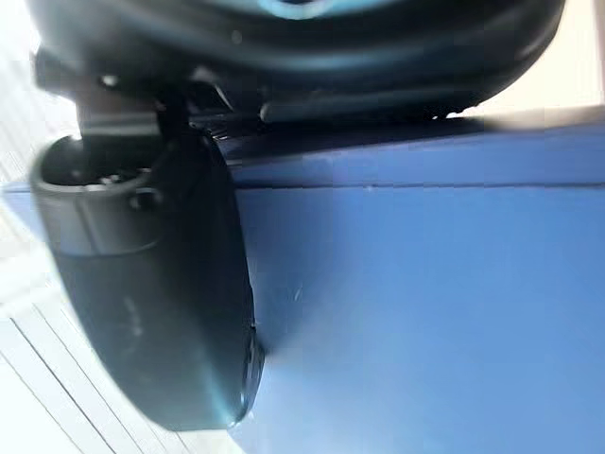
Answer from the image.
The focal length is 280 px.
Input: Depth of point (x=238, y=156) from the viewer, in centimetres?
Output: 7.1 centimetres from the camera.
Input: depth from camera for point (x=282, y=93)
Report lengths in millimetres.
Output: That's 53 millimetres.
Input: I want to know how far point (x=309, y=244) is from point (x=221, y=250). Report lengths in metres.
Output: Approximately 0.021 metres.
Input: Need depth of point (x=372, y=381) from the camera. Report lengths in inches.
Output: It's 3.4 inches away.
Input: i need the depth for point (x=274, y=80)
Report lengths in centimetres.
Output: I'd estimate 5.0 centimetres.
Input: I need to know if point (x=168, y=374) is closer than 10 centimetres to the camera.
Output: Yes
